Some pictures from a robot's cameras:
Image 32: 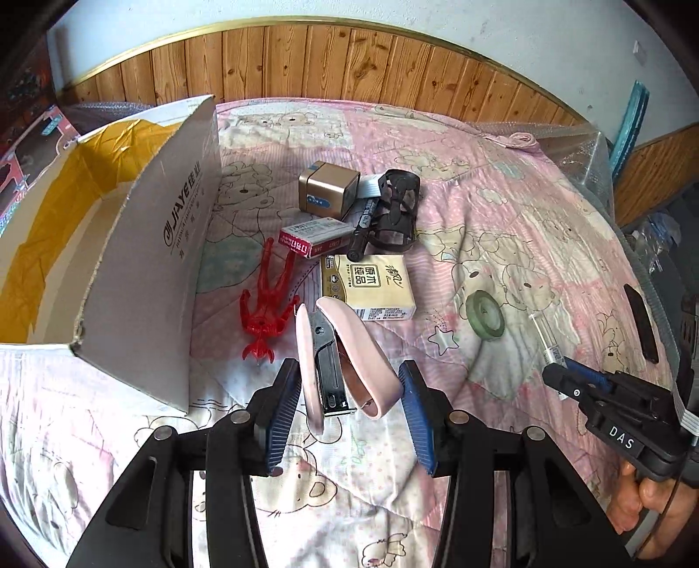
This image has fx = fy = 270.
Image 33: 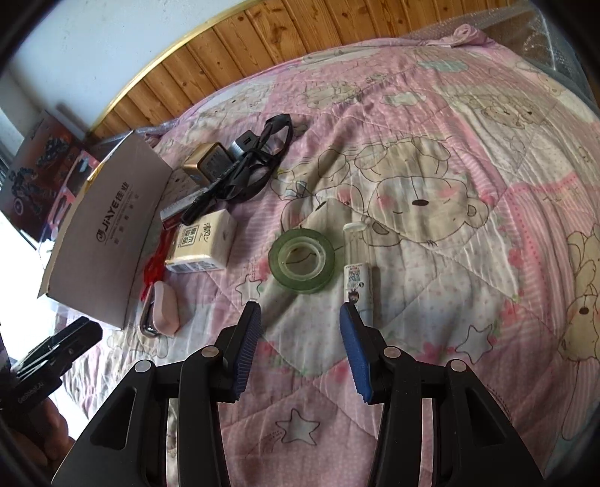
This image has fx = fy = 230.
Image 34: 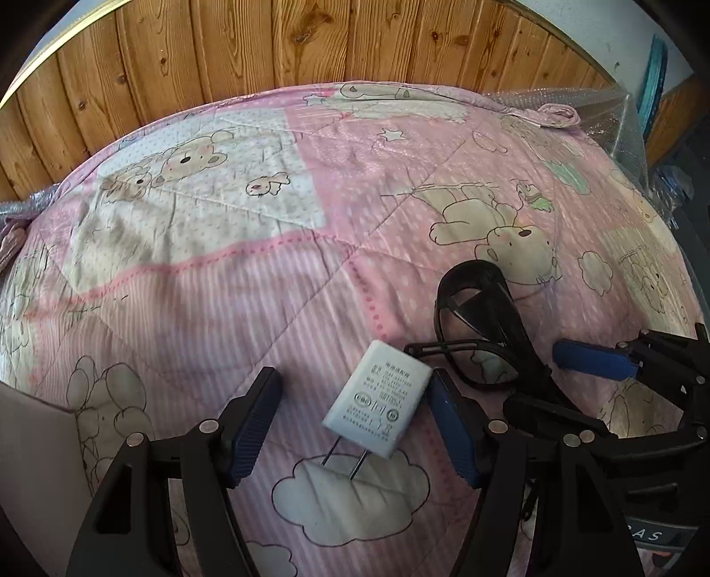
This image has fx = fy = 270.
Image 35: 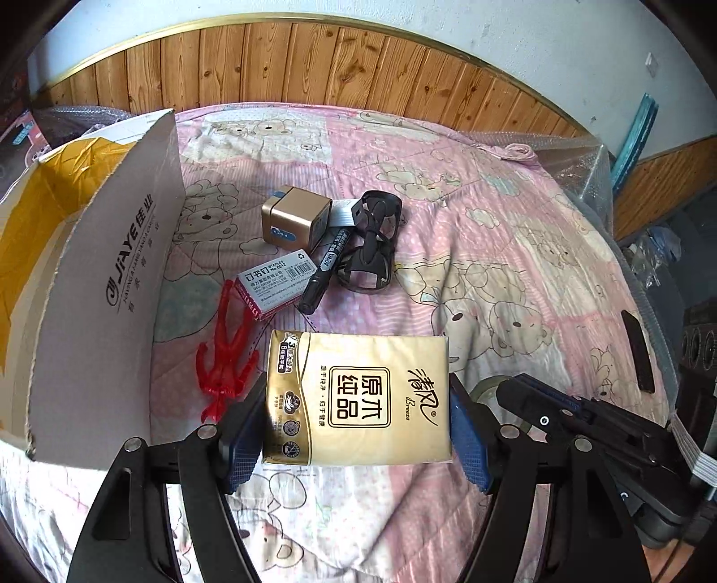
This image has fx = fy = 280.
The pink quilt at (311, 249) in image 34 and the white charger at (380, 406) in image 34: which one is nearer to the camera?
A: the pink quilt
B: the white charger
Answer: B
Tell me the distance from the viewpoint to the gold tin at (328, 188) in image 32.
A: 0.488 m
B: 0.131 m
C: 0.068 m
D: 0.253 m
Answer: D
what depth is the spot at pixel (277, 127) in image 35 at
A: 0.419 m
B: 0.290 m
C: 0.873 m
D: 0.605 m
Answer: A
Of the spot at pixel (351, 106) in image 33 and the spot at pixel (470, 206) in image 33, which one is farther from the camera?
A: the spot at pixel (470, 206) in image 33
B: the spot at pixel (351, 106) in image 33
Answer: B
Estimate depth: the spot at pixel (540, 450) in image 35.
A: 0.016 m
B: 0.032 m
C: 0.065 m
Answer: C
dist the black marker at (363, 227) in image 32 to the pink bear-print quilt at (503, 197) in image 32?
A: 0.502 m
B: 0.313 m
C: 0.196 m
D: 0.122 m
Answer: B
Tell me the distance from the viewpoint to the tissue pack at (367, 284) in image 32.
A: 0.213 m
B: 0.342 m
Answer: A
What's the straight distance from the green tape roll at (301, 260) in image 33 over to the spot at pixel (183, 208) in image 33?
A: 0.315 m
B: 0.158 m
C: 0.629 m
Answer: B
